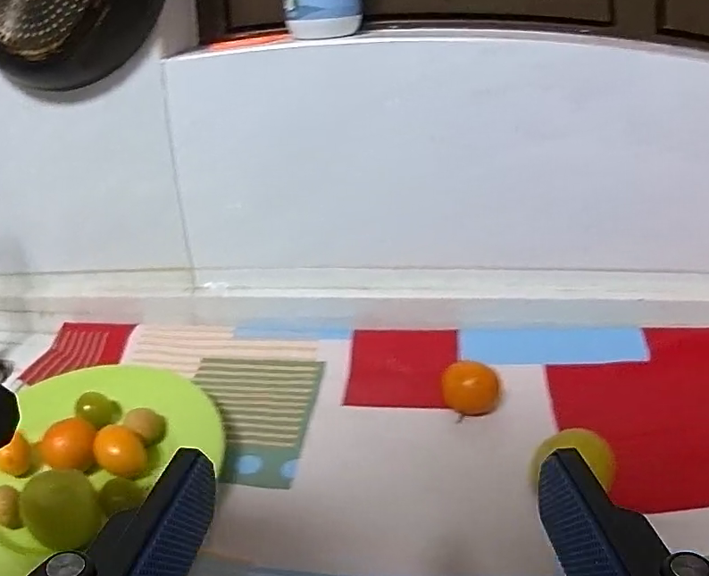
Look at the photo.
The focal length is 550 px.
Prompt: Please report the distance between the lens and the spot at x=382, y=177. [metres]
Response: I'd estimate 0.429 metres.

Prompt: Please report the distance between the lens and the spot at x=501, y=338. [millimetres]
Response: About 437 millimetres.

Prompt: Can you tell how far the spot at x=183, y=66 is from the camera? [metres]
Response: The camera is 0.405 metres from the spot at x=183, y=66.

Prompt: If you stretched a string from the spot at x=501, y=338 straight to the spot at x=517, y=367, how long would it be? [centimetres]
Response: I get 3.0 centimetres.

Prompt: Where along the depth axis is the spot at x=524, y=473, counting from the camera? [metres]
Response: About 0.323 metres from the camera.

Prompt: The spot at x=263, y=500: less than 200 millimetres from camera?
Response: No.

